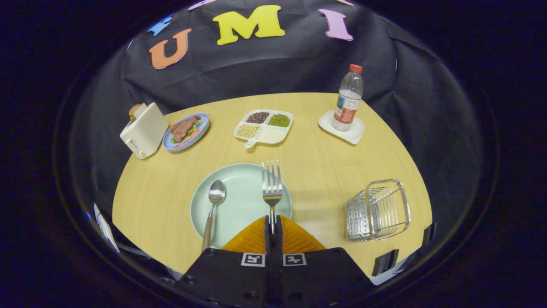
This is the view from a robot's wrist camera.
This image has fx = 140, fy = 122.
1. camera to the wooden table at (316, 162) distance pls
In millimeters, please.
317 mm.
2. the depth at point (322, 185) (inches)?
10.7 in.
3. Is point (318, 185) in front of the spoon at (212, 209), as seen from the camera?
No.
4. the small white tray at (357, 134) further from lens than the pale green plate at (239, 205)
Yes.
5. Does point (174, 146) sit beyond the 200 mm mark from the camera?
Yes.
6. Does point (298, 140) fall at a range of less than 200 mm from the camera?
No.
